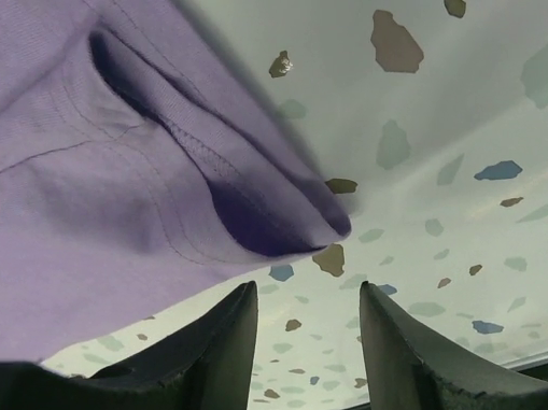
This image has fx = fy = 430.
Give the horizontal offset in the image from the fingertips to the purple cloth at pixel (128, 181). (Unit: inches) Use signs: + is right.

-2.6

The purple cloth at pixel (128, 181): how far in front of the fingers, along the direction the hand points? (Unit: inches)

1.3

